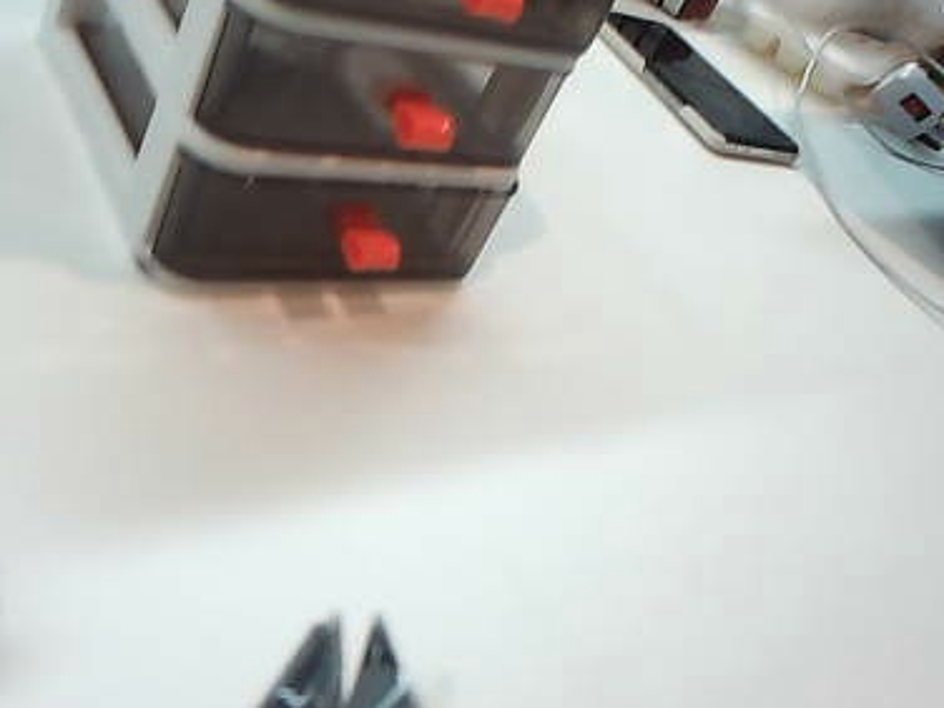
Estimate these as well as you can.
How far forward is the drawer seen at (232,227), measured from the fingertips along where the gripper points? No need to be exact. Tell me briefly. -> 0.26 m in the pointing direction.
Q: lateral offset of the drawer seen at (232,227) from the end effector's fingertips. No need to be exact. Tell me briefly. -> Approximately 0.07 m to the left.
